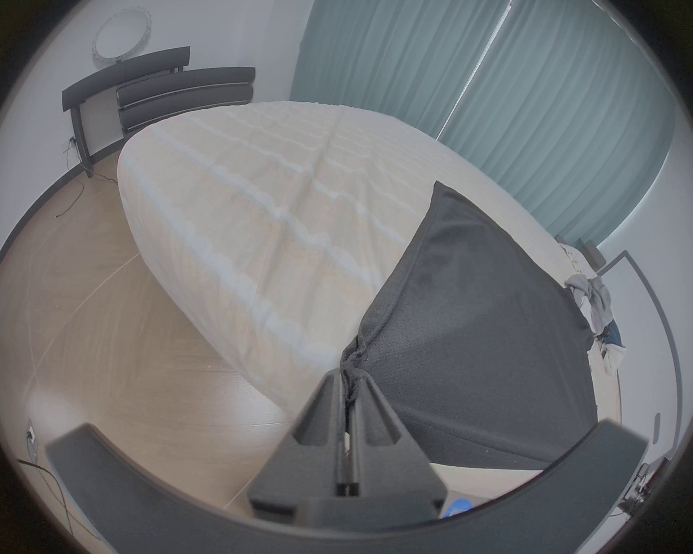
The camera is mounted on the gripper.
Of the two, the surface at <353, 110> and the surface at <208, 210>, the one nearest the camera is the surface at <208, 210>.
The surface at <314, 198> sits 0.195 m from the camera.
From where the picture was taken, the surface at <231, 287> is about 0.126 m away.
Looking through the camera, the surface at <504, 300> is about 0.191 m away.
